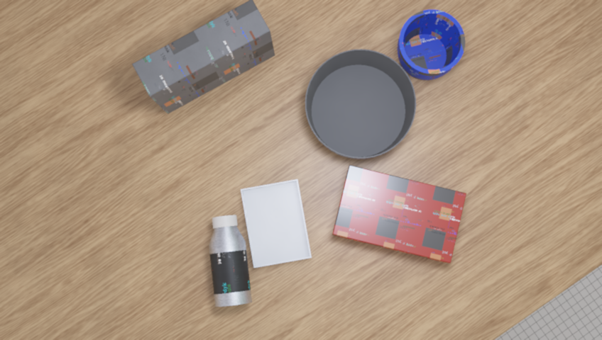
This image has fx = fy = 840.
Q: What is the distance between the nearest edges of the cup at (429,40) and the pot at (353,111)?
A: 0.2 inches
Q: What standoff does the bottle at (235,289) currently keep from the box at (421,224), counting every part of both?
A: 4.2 inches
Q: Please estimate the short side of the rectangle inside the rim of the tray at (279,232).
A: 2.7 inches
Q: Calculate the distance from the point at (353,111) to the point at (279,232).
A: 7.1 inches
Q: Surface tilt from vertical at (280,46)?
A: 90°
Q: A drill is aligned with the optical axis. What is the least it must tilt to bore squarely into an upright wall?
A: 84°
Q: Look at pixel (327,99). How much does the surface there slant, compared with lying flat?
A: 0°
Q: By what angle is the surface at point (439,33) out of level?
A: 79°
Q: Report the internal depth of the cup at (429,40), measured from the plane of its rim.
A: 2.7 inches
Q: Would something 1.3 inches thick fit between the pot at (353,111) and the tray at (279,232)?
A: Yes
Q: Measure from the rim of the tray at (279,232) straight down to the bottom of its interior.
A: 0.4 inches
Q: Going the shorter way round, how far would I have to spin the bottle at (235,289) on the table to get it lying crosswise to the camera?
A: 83°
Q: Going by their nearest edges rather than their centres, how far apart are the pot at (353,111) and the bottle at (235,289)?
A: 5.4 inches
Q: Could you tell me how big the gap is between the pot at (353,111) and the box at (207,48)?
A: 2.4 inches
